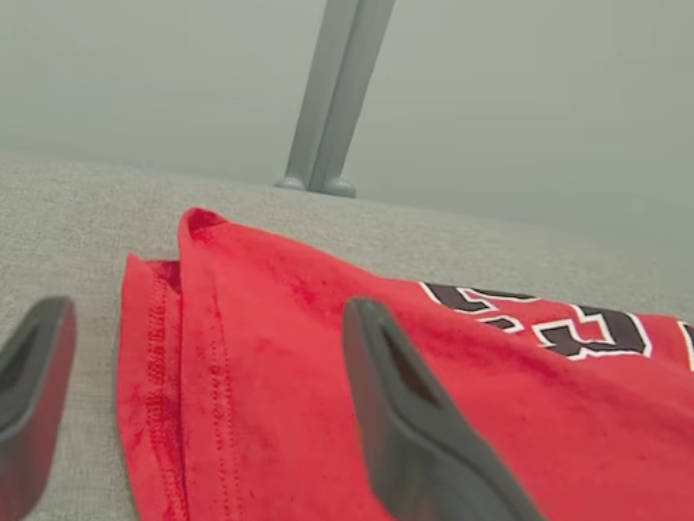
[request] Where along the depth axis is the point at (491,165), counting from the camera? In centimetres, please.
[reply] 86.1 centimetres
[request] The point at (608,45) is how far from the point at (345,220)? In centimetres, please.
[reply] 50.3 centimetres
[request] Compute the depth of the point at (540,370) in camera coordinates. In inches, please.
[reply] 11.1 inches
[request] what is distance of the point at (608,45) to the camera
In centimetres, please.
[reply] 80.7 centimetres
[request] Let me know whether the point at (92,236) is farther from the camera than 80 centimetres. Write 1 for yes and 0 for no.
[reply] 0
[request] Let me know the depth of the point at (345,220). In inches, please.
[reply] 17.4 inches
